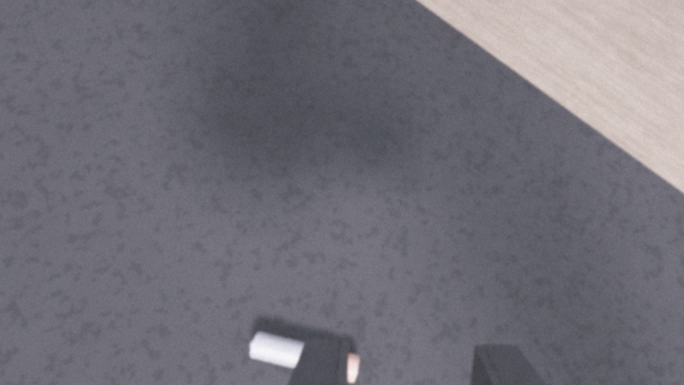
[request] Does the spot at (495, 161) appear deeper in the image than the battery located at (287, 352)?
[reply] Yes
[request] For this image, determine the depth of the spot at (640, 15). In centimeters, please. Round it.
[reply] 153 centimeters
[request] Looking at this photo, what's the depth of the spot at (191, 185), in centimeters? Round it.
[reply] 20 centimeters
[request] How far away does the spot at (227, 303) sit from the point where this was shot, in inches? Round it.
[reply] 7 inches
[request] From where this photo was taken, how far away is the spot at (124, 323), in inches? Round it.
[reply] 7 inches
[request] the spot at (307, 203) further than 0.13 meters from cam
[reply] Yes
